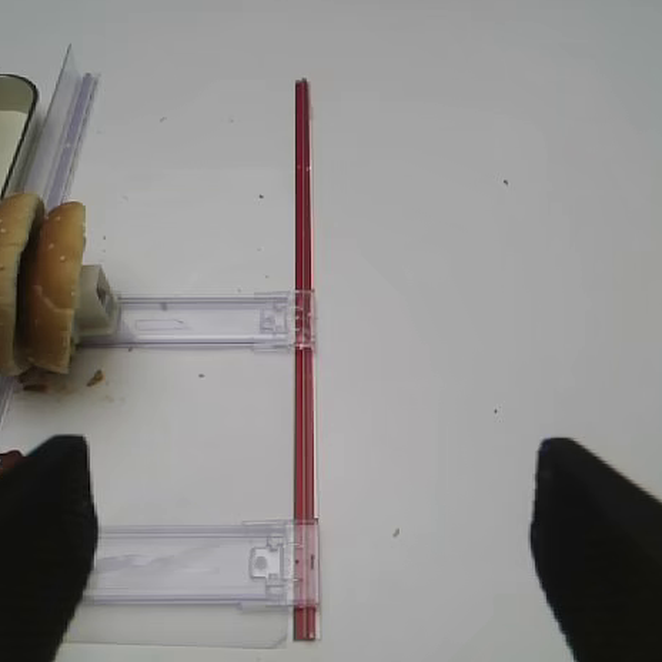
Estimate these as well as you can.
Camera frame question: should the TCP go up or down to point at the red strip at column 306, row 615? down
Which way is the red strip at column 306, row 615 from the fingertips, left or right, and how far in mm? left by 3
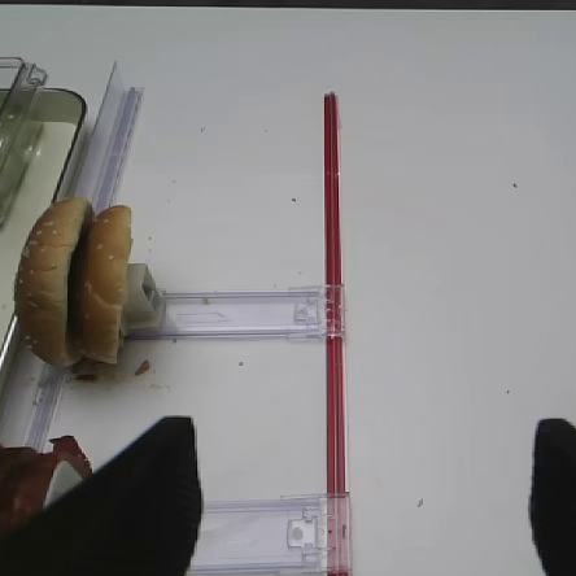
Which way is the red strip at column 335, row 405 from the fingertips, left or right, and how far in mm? left by 17
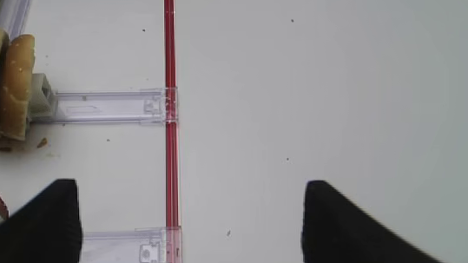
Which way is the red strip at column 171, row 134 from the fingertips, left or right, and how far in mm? left by 18
